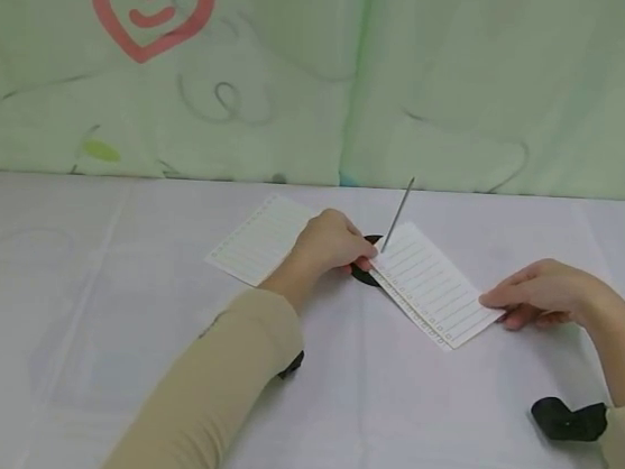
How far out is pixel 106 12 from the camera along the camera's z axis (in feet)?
1.566

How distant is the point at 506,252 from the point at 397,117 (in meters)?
0.196

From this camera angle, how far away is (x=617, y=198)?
0.686 metres

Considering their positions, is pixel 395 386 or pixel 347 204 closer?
pixel 395 386

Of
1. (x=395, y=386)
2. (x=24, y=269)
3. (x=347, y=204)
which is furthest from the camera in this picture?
(x=347, y=204)

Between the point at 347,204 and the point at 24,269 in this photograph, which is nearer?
the point at 24,269

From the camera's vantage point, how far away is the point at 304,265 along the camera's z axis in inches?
18.15

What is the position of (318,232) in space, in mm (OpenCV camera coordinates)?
(5, -3, 515)

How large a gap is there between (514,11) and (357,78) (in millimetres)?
154

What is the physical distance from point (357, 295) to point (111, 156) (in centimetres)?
33.8

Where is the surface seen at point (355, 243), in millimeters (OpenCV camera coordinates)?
(40, 10, 531)

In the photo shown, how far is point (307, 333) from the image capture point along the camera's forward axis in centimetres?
52.4

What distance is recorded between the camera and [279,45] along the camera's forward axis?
1.773ft

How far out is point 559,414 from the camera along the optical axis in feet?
1.511

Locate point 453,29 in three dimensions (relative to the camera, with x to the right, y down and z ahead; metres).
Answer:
(0.131, -0.213, 0.517)

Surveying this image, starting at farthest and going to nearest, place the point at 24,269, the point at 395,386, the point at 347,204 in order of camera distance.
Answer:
the point at 347,204
the point at 24,269
the point at 395,386

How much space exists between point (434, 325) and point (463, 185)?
220 millimetres

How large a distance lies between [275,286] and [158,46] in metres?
0.303

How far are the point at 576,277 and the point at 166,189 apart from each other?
44.3cm

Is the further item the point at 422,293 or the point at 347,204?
the point at 347,204

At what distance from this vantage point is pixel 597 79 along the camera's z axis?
562mm

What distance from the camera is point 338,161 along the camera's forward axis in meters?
0.641

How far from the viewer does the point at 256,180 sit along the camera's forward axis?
0.666 m
